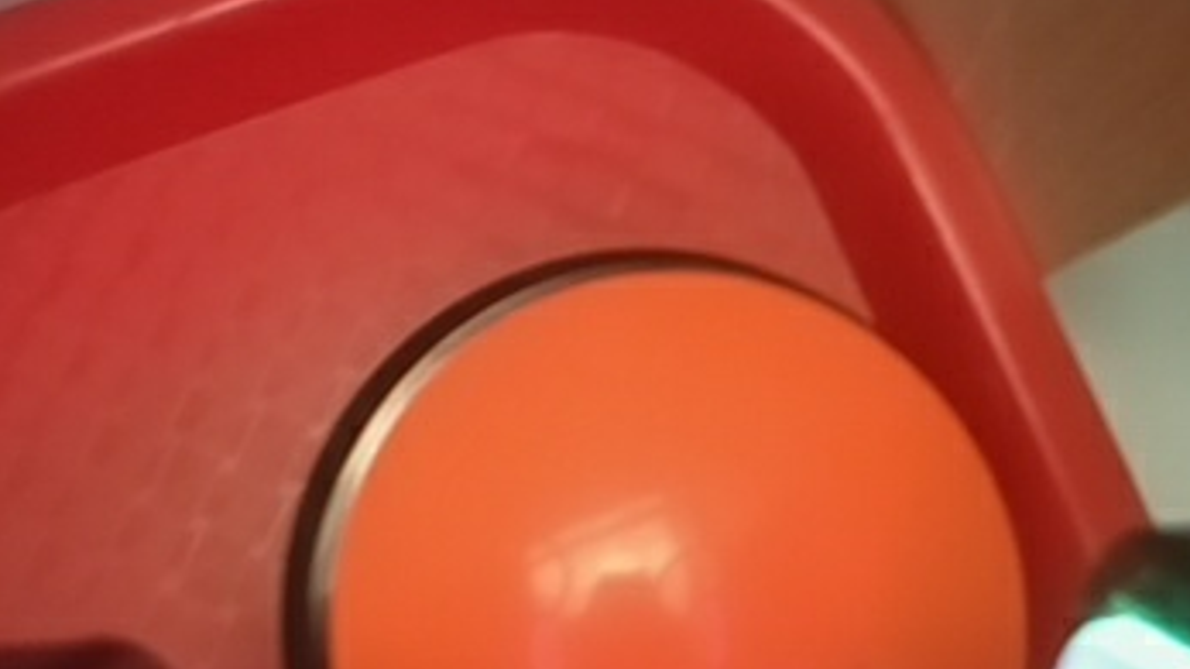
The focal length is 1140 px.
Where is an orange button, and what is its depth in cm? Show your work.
Position in the image: (680, 622)
Edge pixels: (327, 627), (1020, 627)
Apparent size = 1020 − 327 = 693 px
Real size ≈ 7.1 cm
Distance = focal length × real size ÷ apparent size = 1140 × 7.1 ÷ 693 = 11.7 cm
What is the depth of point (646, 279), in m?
0.12
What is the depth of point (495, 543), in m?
0.11
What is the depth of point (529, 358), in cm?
11.9
